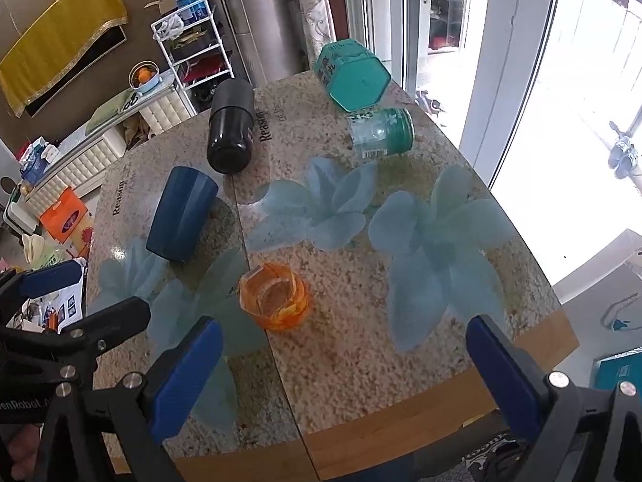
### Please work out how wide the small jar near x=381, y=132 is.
8.0 cm.

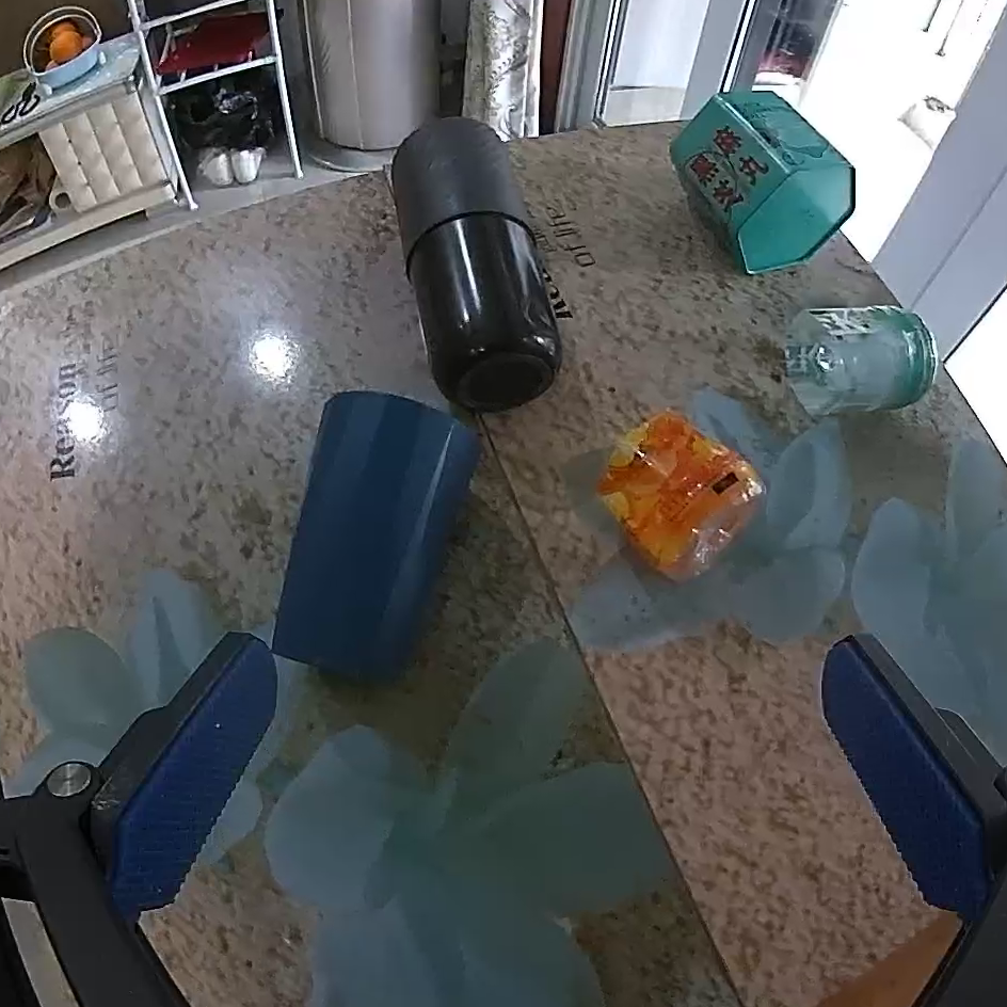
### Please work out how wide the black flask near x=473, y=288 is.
7.1 cm.

